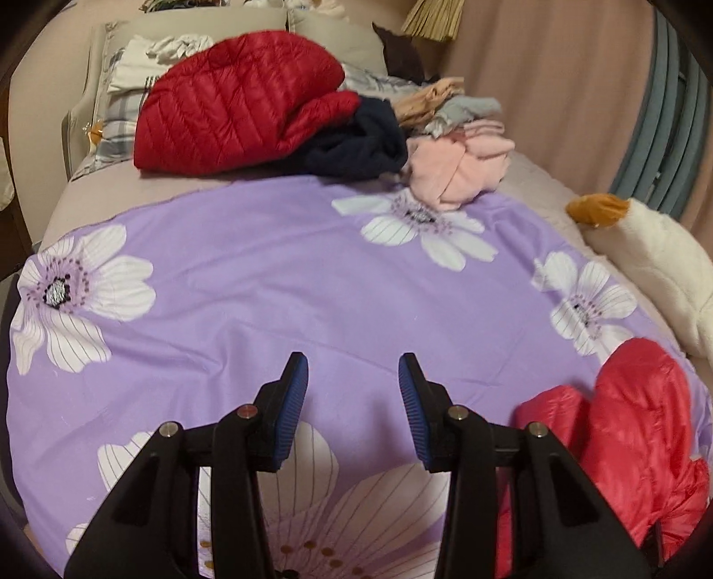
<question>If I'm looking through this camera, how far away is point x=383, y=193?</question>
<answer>About 39 centimeters</answer>
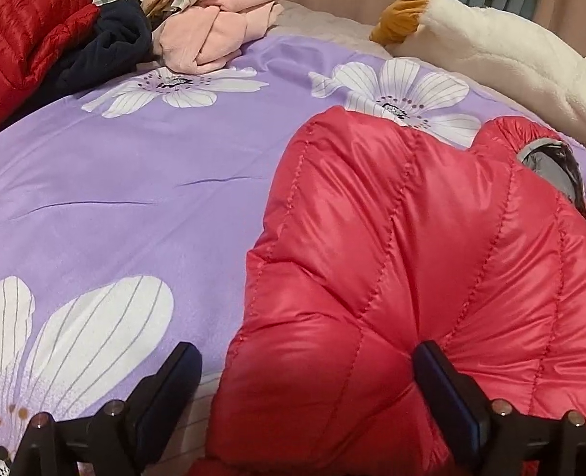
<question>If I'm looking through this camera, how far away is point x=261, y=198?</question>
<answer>About 17 centimeters</answer>
